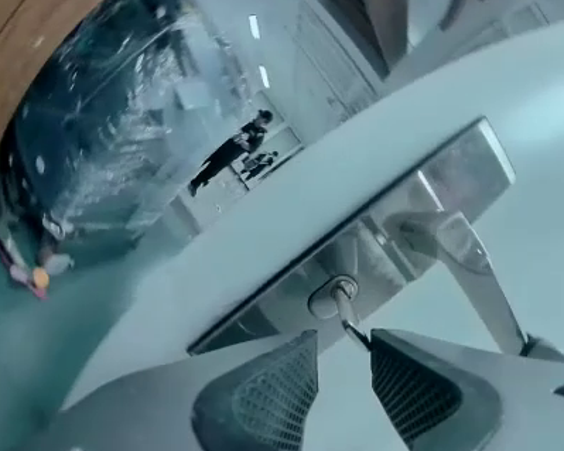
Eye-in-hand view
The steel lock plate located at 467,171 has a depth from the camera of 13 cm.
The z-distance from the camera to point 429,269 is 14 cm.
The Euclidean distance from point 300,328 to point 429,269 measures 11 cm.
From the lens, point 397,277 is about 14 cm away.
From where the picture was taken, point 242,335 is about 16 cm away.
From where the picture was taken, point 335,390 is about 17 cm away.
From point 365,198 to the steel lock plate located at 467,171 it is 10 cm.
